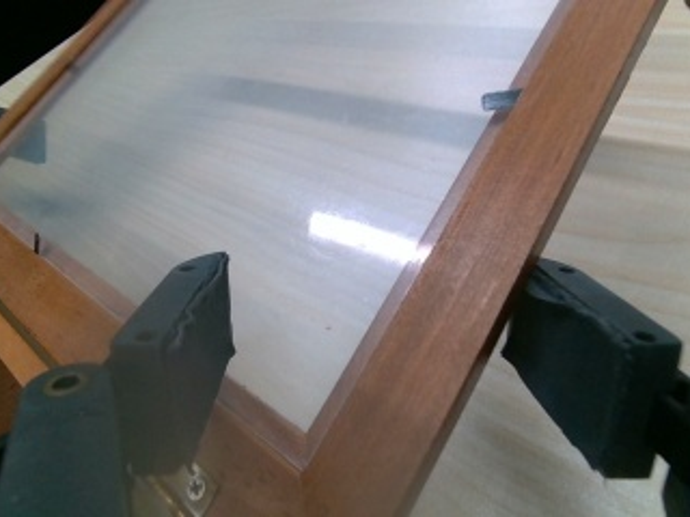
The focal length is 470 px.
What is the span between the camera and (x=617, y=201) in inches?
6.55

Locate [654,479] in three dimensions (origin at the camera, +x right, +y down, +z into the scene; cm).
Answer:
(7.0, 5.0, 10.8)

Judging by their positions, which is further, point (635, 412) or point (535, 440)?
point (535, 440)

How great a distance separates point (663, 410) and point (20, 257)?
188 mm

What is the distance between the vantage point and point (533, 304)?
0.276 ft

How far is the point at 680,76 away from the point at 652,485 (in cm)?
16.7

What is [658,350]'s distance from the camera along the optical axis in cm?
6.8

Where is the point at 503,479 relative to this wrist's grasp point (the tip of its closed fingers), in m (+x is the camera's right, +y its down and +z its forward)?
(0.036, 0.051, 0.010)

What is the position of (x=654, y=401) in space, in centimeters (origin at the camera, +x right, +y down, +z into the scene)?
(4.6, 2.1, 7.0)

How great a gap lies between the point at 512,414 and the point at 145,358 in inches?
4.10

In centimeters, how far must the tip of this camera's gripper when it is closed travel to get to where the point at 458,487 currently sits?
6.1

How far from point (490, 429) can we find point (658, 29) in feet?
0.670

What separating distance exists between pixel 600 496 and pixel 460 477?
0.108 feet

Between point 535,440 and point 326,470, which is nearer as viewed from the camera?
point 326,470

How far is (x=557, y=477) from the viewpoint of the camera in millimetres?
120

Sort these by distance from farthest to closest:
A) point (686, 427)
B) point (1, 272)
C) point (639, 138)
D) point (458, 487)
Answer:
point (639, 138), point (1, 272), point (458, 487), point (686, 427)

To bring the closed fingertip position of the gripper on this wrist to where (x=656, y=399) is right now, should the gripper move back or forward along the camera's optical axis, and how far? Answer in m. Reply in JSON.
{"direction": "back", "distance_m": 0.043}

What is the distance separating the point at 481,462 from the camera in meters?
0.126

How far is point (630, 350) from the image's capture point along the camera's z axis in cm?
6.8

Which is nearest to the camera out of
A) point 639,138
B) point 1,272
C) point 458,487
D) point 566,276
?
point 566,276

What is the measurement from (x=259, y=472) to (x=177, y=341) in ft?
0.084

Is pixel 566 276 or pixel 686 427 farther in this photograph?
pixel 566 276

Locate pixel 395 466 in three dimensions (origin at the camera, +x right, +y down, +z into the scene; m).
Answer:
(0.008, 0.034, 0.077)

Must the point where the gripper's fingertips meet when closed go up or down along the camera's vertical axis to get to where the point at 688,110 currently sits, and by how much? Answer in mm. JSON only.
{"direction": "up", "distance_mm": 63}

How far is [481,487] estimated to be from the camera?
0.402 feet

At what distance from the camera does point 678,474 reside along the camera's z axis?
6.6cm

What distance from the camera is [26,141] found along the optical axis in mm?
232
